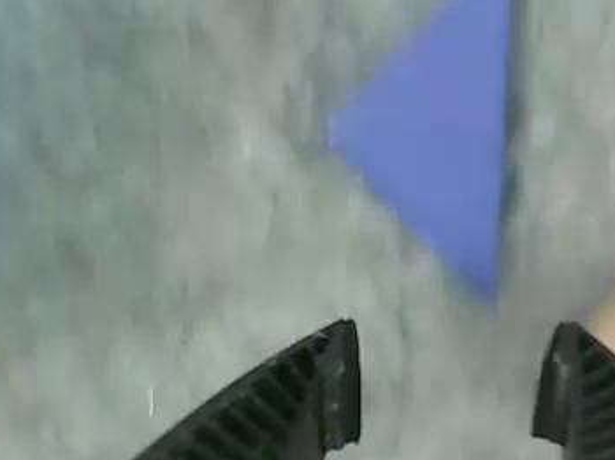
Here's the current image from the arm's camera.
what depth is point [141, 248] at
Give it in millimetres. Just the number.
178

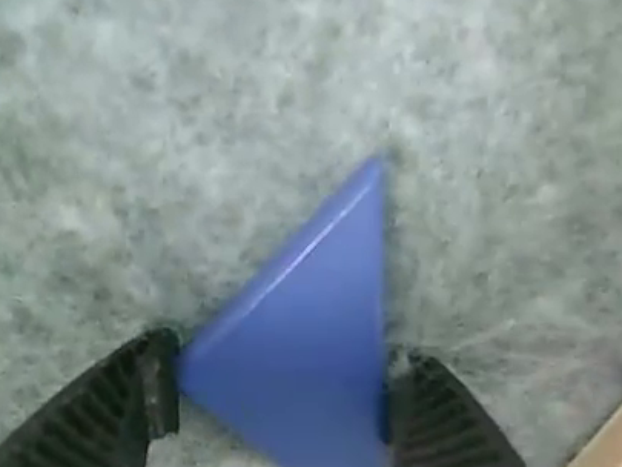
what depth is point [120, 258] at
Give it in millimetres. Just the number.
123

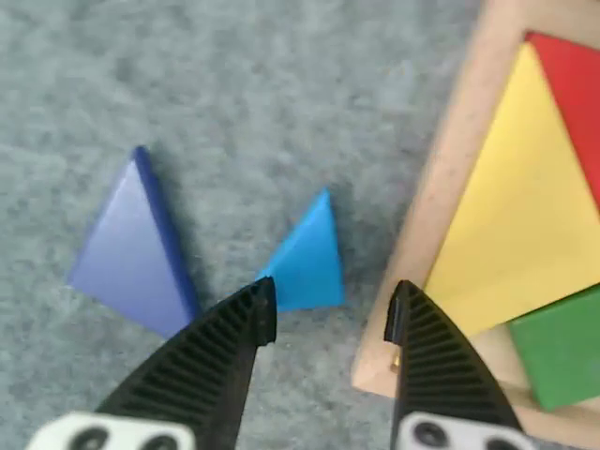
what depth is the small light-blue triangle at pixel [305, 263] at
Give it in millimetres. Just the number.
130

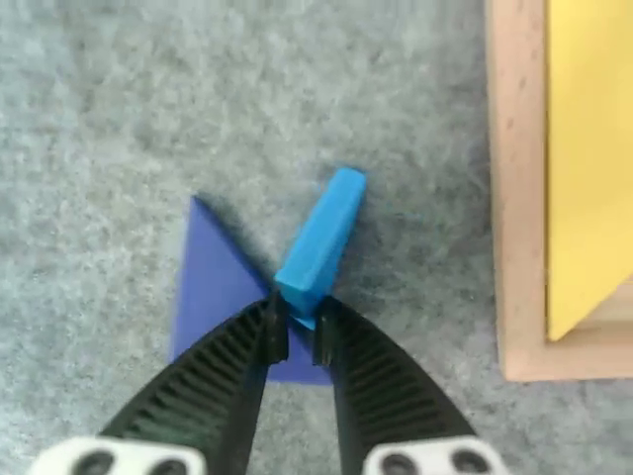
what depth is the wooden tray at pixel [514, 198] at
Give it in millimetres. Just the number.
120

